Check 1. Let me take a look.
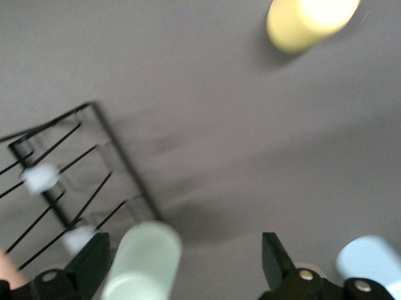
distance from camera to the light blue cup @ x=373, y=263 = 36.6 centimeters
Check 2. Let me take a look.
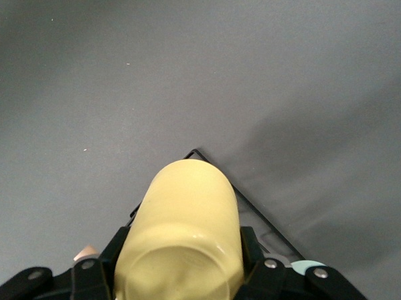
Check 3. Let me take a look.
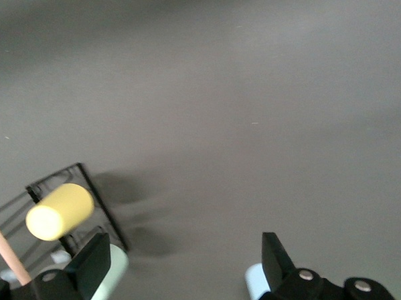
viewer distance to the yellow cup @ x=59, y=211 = 40.1 centimeters
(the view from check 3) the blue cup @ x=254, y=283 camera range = 54.7 centimeters
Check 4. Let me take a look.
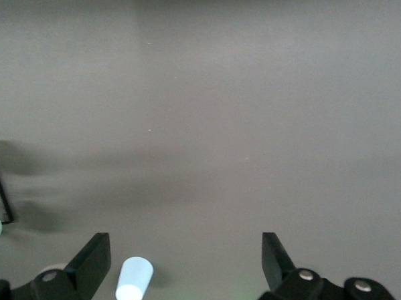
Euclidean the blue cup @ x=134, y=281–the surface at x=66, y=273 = 52.2 centimeters
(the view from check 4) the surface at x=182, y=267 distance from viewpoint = 64.1 centimeters
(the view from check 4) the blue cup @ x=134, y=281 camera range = 56.8 centimeters
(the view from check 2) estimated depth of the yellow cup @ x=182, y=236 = 11.2 centimeters
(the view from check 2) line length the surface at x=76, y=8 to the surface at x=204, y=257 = 33.8 centimeters
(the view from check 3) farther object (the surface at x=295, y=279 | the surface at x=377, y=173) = the surface at x=377, y=173
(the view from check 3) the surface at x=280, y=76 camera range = 46.5 centimeters
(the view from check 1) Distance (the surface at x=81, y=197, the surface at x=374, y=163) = 42.7 centimeters
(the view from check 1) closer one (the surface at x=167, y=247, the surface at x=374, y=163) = the surface at x=167, y=247
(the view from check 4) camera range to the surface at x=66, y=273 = 11.1 centimeters
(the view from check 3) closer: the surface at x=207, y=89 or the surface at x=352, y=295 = the surface at x=352, y=295
